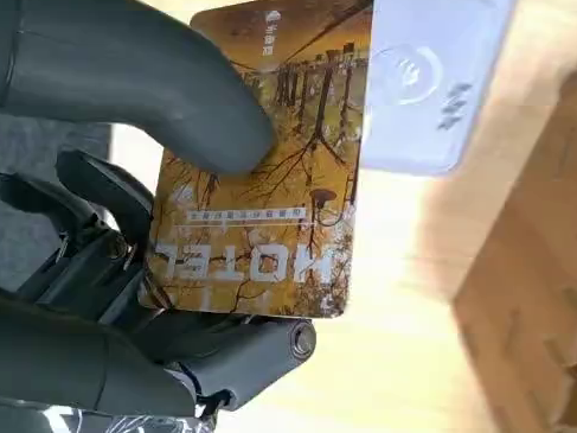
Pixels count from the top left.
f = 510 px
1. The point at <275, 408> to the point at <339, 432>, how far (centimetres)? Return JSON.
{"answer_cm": 5.9}
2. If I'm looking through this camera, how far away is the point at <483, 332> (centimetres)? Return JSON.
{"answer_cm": 30.6}
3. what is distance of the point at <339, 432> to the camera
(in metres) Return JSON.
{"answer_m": 0.412}
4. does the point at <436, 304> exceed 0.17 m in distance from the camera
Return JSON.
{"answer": true}
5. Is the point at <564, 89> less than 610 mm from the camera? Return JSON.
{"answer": true}
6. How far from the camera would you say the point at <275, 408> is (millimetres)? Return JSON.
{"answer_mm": 395}
